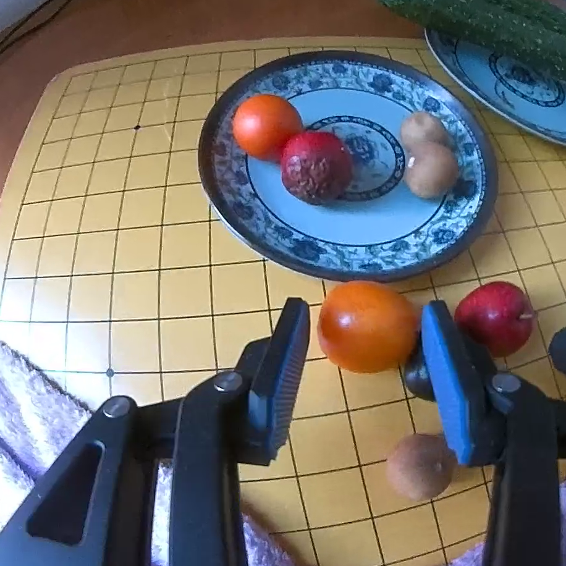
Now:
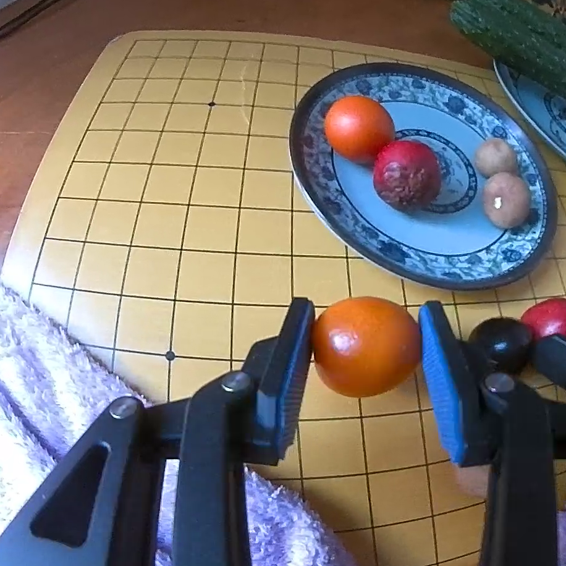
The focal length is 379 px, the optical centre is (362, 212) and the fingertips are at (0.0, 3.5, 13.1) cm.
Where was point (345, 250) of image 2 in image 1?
[255, 254]
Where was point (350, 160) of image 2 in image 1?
[262, 161]
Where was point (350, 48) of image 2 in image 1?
[274, 44]
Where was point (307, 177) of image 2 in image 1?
[216, 185]
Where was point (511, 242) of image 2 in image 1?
[444, 221]
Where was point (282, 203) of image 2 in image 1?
[201, 215]
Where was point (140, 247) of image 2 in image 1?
[81, 276]
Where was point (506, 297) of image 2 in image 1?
[444, 281]
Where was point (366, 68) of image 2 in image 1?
[282, 62]
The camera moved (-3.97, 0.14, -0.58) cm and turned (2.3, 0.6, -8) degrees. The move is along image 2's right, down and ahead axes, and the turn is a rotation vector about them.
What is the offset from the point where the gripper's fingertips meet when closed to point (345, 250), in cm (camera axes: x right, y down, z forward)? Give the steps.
Same point in image 1: (255, 254)
Lens distortion: small
With the camera's turn undone = (255, 254) rotated by (-2.3, -0.6, 8) degrees = (244, 254)
Disparity in x = 244 − 345 = -101 px
Pixels from centre = 244 − 362 = -118 px
Depth = (focal length × move right − pixels from centre × move ahead) / disparity = (379 × (-3.97) − (-118) × (-0.58)) / (-101) = (-1504.63 − 68.44) / (-101) = -1573.07 / (-101) = 15.6 cm
Right of the camera = (x − centre x) × depth / focal length = (345 − 362) × 15.6 / 379 = -0.7 cm
Down from the camera = (y − centre y) × depth / focal length = (250 − 212) × 15.6 / 379 = 1.6 cm
From the fingertips = (right, down, depth) − fingertips = (-0.7, 1.6, 15.6) − (0.0, 3.5, 13.1) = (-0.7, -1.9, 2.5) cm
Between the fingers? no
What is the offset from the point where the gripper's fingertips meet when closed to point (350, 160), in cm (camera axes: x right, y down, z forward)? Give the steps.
Same point in image 1: (262, 161)
Lens distortion: small
With the camera's turn undone = (262, 161) rotated by (-2.3, -0.6, 8) degrees = (265, 163)
Disparity in x = 265 − 350 = -85 px
Pixels from centre = 265 − 362 = -97 px
Depth = (focal length × move right − pixels from centre × move ahead) / disparity = (379 × (-3.97) − (-97) × (-0.58)) / (-85) = (-1504.63 − 56.26) / (-85) = -1560.89 / (-85) = 18.4 cm
Right of the camera = (x − centre x) × depth / focal length = (350 − 362) × 18.4 / 379 = -0.6 cm
Down from the camera = (y − centre y) × depth / focal length = (160 − 212) × 18.4 / 379 = -2.5 cm
From the fingertips = (right, down, depth) − fingertips = (-0.6, -2.5, 18.4) − (0.0, 3.5, 13.1) = (-0.6, -6.0, 5.3) cm
Between the fingers? no
